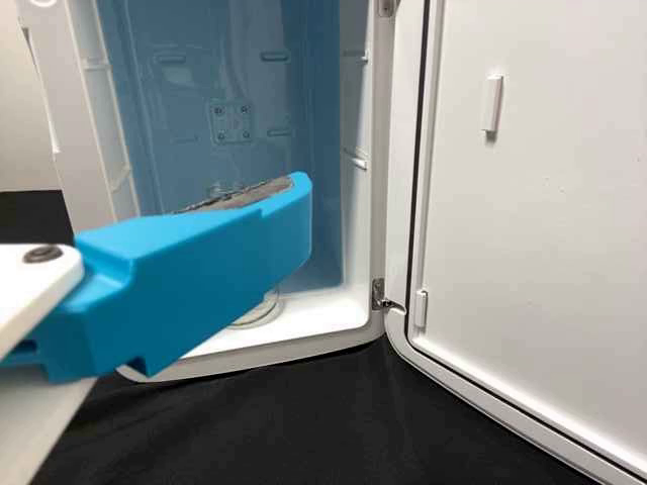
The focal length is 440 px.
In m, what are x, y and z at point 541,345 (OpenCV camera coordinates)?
(0.151, 0.069, 0.302)

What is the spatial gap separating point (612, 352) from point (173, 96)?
0.467m

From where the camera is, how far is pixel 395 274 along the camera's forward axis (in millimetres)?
394

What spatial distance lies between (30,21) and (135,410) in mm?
306

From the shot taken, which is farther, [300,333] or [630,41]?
[300,333]

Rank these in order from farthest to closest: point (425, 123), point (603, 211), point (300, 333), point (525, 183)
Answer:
point (300, 333) > point (425, 123) > point (525, 183) > point (603, 211)

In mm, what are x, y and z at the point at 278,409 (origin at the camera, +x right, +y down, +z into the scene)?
(-35, 141, 375)

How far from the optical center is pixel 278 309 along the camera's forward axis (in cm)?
46.7

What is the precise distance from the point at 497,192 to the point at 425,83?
0.095m

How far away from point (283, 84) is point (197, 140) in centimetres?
12.1

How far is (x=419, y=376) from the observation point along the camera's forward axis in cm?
39.8

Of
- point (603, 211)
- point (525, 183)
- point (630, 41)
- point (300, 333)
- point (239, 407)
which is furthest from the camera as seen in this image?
point (300, 333)

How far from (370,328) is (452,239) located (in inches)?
5.47

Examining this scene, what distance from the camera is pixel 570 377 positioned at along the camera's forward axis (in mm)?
290

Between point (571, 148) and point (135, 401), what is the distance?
0.391 metres

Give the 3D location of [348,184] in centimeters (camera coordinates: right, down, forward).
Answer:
(2.8, -5.8, 43.1)

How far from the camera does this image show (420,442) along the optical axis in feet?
1.099

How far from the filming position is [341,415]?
364 millimetres

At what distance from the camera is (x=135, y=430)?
36.5 cm

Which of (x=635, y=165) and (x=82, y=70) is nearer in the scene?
(x=635, y=165)

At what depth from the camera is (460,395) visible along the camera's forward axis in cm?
36.6

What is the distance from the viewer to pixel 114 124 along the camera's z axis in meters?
0.368

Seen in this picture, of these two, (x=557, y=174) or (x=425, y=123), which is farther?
(x=425, y=123)
